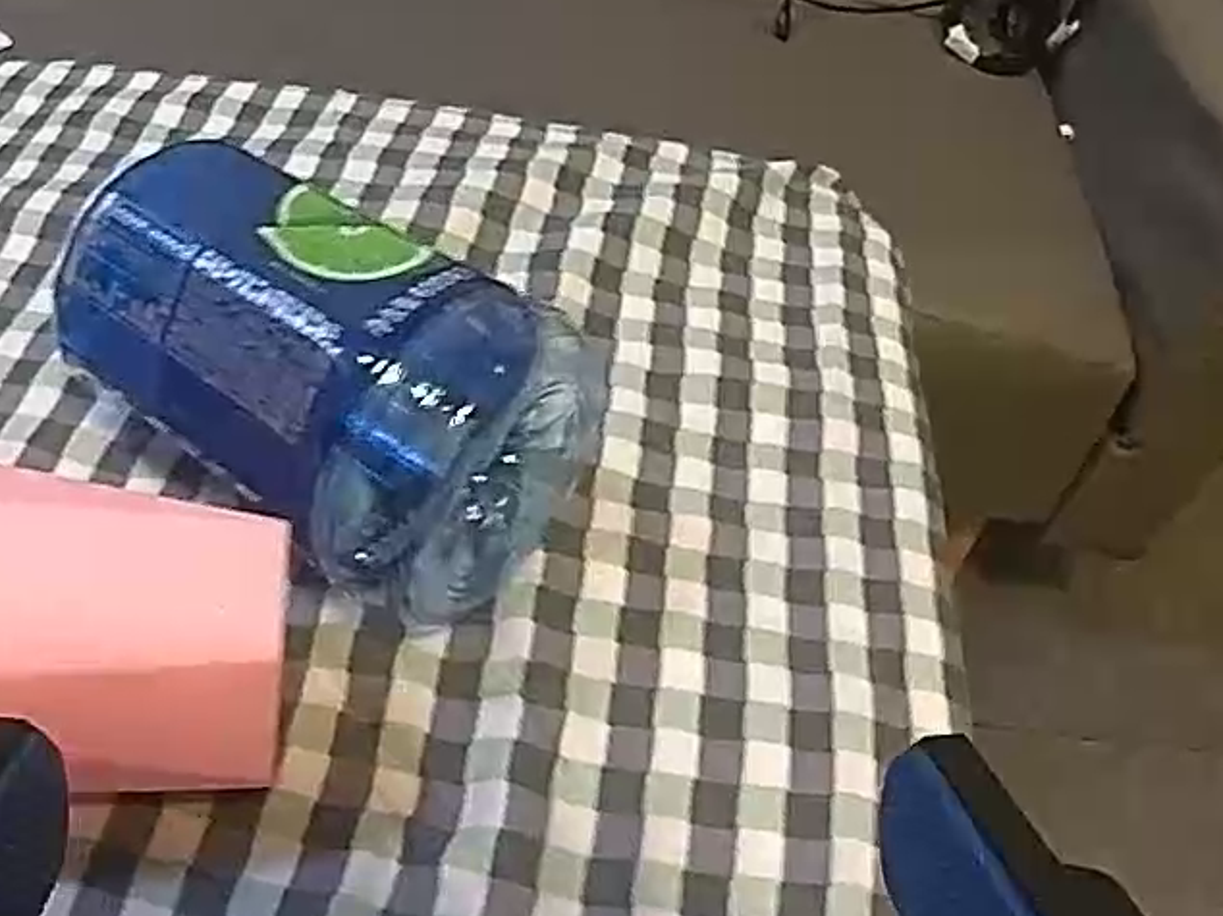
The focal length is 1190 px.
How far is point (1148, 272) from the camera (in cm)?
71.0
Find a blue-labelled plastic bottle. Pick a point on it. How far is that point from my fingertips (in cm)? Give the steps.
Where the fingertips would meet: pixel (488, 742), depth ~ 12.9 cm
Blue-labelled plastic bottle: pixel (398, 404), depth ~ 21.4 cm
Ahead = object depth - fingertip depth = 21.4 - 12.9 = 8.5 cm
Right of the fingertips ~ -1.5 cm
Down from the fingertips ~ -3.8 cm
Distance = sqrt(ahead**2 + right**2 + down**2) = sqrt(8.5**2 + (-1.5)**2 + (-3.8)**2) = 9.4 cm
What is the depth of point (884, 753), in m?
0.23
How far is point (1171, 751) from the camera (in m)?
0.81
